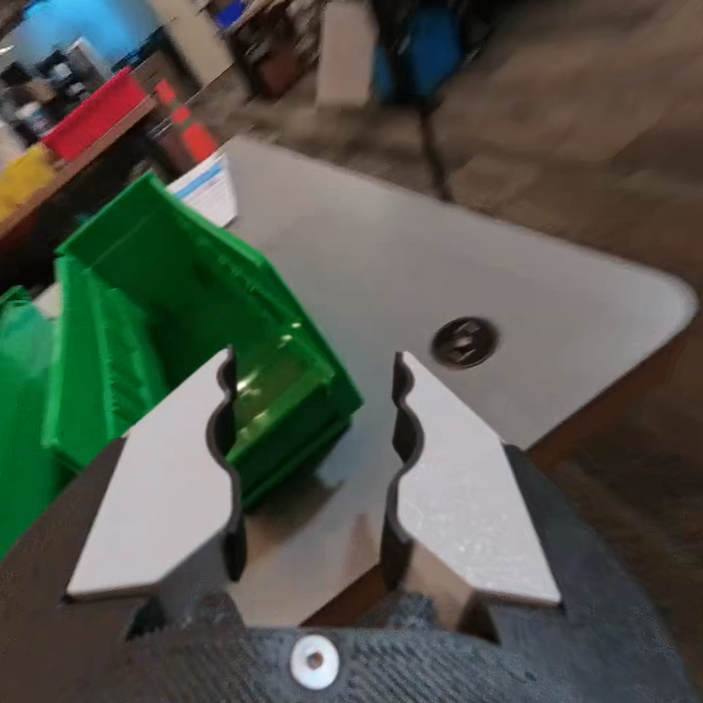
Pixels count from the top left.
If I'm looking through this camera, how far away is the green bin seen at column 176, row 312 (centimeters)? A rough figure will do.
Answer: 39 cm
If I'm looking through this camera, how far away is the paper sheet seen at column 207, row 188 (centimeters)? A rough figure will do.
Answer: 60 cm
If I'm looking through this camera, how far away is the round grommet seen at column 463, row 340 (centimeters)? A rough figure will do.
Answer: 22 cm
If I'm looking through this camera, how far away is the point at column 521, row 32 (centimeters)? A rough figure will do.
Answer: 233 cm
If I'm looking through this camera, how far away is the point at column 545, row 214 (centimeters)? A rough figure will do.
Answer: 136 cm
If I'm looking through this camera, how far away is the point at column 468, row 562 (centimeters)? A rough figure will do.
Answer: 6 cm
